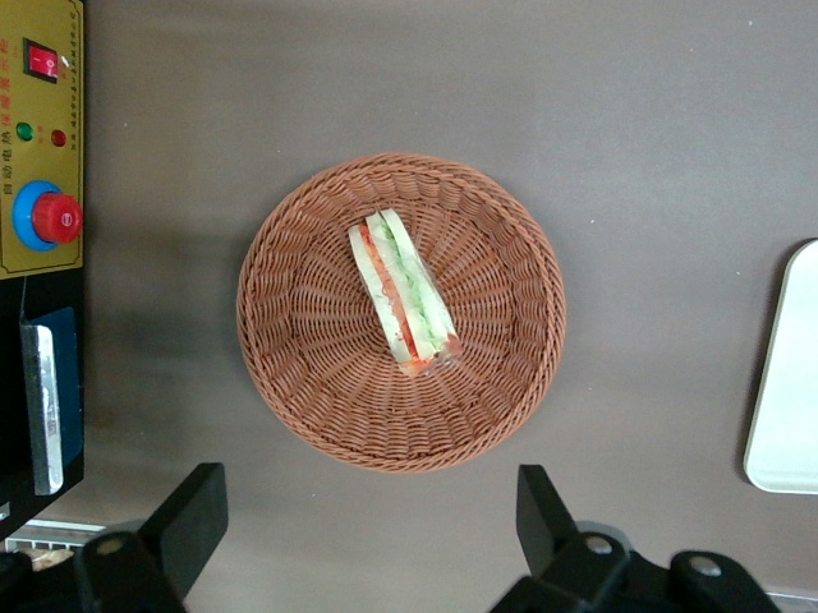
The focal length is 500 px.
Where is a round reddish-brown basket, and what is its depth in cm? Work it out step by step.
Pixel: (294, 369)
Endpoints: (237, 312), (565, 312)
Size in the image = 565 - 237 = 328 px
Actual size ≈ 29.1 cm
Depth = focal length × actual size / size in the image = 500 × 29.1 / 328 = 44.4 cm
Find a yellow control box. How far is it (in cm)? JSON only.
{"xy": [40, 141], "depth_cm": 40.2}
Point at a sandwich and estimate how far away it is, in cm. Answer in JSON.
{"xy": [403, 294], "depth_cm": 40.8}
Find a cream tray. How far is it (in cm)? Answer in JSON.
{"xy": [785, 396], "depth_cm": 49.5}
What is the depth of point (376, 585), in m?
0.575
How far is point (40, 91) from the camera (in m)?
0.395
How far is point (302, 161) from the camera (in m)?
0.463
